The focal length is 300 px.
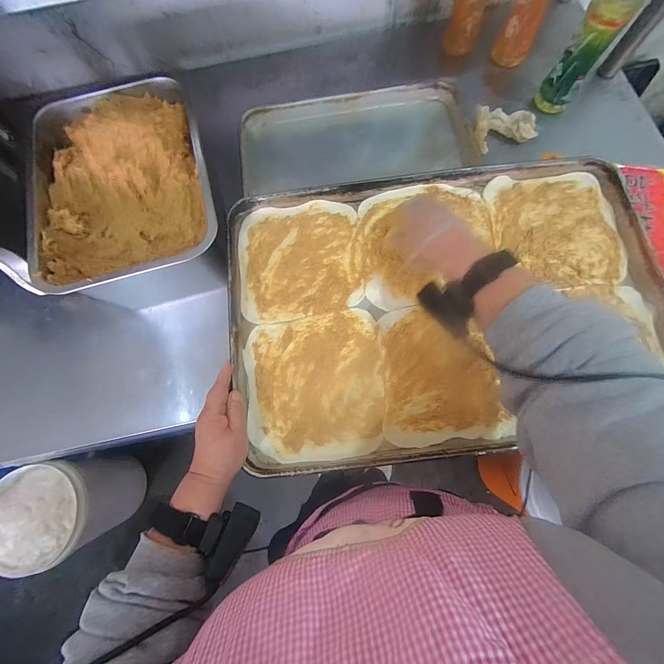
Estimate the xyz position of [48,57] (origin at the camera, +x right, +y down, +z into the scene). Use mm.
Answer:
(-640, -621, 681)

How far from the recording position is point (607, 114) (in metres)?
0.62

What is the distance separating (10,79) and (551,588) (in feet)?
3.98

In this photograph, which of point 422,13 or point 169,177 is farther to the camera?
point 422,13

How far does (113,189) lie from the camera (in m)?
0.49

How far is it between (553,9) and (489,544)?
42.89 inches

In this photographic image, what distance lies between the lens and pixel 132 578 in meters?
0.27

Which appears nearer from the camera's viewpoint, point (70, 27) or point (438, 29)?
point (70, 27)

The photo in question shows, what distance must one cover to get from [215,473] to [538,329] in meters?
0.36

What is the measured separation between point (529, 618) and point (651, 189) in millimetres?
726

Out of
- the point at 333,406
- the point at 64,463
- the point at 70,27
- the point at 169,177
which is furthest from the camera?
the point at 64,463

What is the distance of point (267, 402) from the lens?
0.41 m

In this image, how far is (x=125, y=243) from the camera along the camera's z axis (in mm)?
498

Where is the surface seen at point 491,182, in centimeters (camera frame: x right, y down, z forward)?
(25.4, -23.8, 48.0)

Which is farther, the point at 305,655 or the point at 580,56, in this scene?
the point at 580,56

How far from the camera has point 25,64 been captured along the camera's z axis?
0.67 m

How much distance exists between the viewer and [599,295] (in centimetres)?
43.0

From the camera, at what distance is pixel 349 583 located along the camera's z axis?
203 mm

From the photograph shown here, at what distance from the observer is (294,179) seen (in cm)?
54.2

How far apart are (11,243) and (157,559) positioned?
51.5cm

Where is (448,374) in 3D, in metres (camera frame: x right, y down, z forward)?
(0.160, 0.059, 0.413)

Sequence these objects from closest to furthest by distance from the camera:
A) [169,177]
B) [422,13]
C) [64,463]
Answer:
[169,177] → [422,13] → [64,463]

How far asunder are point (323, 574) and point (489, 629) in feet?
0.36
